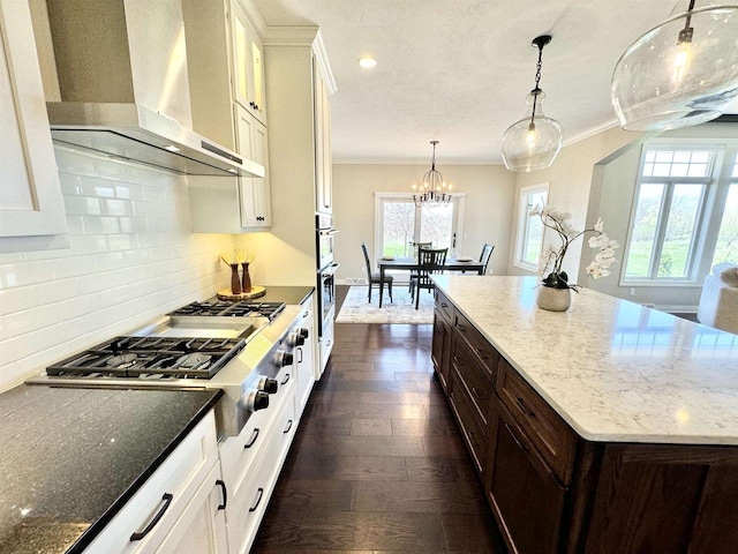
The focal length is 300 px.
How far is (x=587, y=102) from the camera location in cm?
330

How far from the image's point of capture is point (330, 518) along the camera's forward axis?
4.96ft

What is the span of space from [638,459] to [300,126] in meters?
2.49

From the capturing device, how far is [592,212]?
438cm

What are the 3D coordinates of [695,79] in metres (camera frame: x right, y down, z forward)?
(1.23, -0.74, 1.13)

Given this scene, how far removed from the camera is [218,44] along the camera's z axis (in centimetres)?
164

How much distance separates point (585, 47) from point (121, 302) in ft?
11.2

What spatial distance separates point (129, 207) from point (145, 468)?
1.26 metres

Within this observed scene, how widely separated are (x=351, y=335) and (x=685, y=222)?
5.53m

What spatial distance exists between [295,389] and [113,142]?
1.51m

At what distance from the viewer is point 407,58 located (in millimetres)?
2385

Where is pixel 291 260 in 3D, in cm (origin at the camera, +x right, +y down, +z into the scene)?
(-62, -13, 242)

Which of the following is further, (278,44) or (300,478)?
(278,44)

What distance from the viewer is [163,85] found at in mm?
1189

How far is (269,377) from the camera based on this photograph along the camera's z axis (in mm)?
1301

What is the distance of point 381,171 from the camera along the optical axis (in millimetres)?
6445

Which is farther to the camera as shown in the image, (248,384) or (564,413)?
(248,384)

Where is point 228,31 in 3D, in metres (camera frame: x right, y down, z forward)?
(-0.77, -1.35, 1.66)

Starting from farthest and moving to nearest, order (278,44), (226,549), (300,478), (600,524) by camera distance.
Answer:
(278,44), (300,478), (226,549), (600,524)

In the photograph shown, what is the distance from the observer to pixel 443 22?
6.42 ft

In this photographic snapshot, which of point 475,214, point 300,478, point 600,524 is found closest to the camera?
point 600,524

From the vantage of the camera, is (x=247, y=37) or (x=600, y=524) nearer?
(x=600, y=524)

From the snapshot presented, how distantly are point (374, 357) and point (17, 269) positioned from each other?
2712 mm
